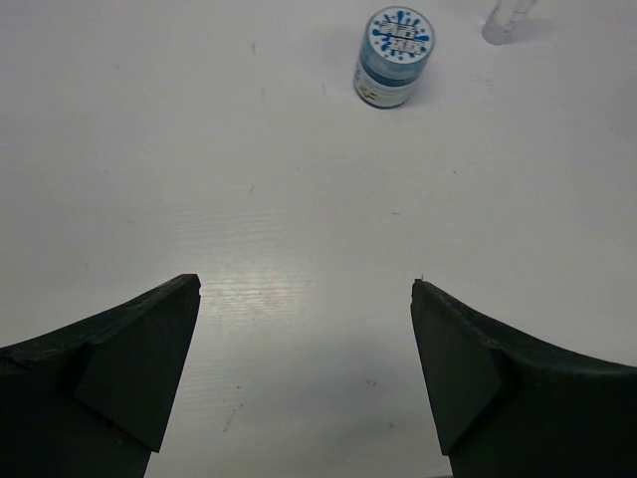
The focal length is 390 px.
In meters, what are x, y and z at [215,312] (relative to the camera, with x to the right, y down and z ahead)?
(-0.093, 0.063, 0.355)

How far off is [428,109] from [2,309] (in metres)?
0.449

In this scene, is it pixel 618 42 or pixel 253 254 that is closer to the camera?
pixel 253 254

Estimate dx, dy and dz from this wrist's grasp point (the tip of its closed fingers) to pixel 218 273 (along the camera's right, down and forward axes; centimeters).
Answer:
(-8.6, 1.2, 21.2)

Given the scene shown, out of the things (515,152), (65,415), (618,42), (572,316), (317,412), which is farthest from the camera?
(618,42)

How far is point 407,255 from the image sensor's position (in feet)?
1.236

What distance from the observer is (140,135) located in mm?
384

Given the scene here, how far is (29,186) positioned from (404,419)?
1.345 ft

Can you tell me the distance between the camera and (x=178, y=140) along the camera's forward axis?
0.385m

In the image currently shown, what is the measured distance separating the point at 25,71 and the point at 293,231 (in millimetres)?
316

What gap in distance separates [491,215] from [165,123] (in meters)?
0.338

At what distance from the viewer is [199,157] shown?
1.257ft

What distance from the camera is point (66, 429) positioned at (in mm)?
73

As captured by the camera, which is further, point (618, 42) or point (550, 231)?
point (618, 42)

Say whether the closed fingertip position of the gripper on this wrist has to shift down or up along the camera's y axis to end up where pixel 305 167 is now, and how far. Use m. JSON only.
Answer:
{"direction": "up", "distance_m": 0.091}

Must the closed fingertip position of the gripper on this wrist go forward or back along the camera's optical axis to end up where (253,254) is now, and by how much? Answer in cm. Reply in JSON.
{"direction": "forward", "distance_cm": 21.8}

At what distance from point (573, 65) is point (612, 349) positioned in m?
0.307

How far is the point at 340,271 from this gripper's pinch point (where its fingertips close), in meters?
0.222

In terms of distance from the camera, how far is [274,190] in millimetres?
381

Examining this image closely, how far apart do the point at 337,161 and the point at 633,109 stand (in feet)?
1.104

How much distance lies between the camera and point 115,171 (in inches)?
14.76

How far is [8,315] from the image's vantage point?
34.2 cm

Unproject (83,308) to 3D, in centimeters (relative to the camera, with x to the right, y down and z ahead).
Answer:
(-21.1, 5.9, 34.8)

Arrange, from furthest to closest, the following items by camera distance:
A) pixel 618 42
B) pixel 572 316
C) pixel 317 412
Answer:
pixel 618 42 → pixel 572 316 → pixel 317 412

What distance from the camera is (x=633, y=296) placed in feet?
1.256

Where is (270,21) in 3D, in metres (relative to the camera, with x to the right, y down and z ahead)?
(-0.052, -0.239, 0.419)
